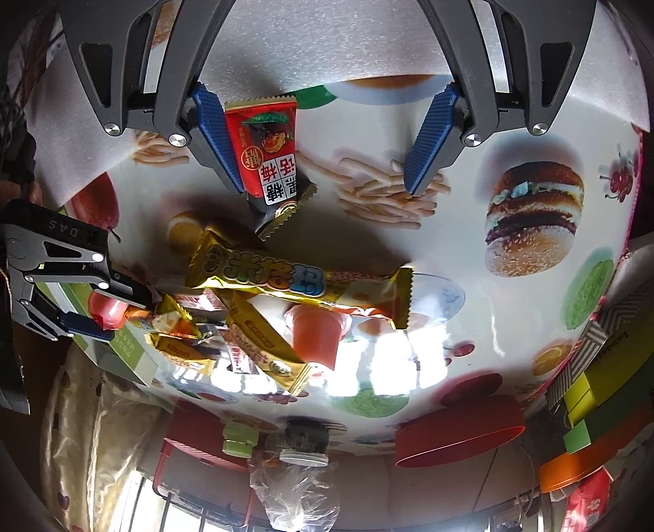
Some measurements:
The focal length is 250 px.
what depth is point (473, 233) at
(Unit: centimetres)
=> 13.3 centimetres
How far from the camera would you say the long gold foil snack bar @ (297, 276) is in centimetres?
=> 13.0 centimetres
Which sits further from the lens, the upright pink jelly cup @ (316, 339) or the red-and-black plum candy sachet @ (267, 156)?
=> The upright pink jelly cup
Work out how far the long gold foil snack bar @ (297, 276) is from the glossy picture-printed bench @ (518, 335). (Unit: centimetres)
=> 21.2 centimetres
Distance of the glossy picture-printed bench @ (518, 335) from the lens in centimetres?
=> 18.0 centimetres
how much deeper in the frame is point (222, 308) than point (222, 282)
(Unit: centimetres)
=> 2.9 centimetres
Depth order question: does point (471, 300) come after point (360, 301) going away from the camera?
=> Yep
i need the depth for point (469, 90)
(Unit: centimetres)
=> 5.0 centimetres
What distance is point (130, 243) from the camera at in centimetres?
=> 15.7 centimetres
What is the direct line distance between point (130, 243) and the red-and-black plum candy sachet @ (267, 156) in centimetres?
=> 14.9 centimetres
